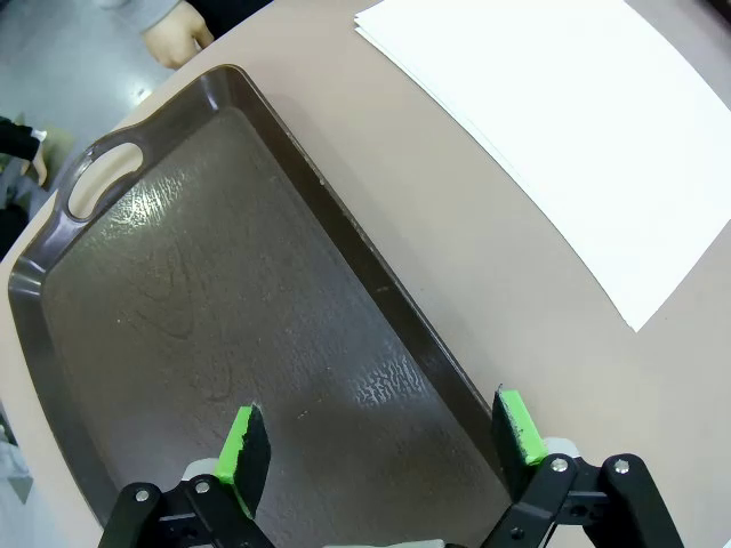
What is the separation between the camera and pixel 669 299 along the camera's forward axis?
217 millimetres

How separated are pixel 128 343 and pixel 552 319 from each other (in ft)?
0.939

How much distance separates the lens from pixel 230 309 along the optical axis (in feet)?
0.835

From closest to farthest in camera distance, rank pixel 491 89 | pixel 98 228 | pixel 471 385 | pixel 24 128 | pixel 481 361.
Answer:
pixel 471 385, pixel 481 361, pixel 491 89, pixel 98 228, pixel 24 128

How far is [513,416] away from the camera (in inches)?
4.45

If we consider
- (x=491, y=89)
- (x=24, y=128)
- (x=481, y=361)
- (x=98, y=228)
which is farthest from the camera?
(x=24, y=128)

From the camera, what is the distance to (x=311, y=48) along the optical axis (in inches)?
11.09

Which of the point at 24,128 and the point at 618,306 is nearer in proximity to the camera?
the point at 618,306

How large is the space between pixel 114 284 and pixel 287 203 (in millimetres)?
149

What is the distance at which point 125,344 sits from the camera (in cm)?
26.4

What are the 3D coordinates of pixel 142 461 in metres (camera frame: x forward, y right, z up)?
(0.249, -0.161, -0.132)

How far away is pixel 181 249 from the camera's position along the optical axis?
0.267 m

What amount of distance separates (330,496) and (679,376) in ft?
0.781

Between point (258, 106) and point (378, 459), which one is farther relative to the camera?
point (258, 106)

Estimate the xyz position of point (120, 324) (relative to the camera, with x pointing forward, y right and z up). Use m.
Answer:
(0.267, -0.179, -0.033)

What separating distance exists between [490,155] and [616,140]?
0.313 ft

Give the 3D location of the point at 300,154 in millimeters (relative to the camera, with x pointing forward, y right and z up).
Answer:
(236, -37, 74)

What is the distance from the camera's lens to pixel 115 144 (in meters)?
0.270

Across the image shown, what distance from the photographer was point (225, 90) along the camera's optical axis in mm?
270

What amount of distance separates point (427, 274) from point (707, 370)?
0.210 m

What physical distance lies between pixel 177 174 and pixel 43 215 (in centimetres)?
16.7

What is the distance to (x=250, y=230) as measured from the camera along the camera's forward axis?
0.854ft

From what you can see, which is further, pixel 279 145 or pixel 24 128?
pixel 24 128
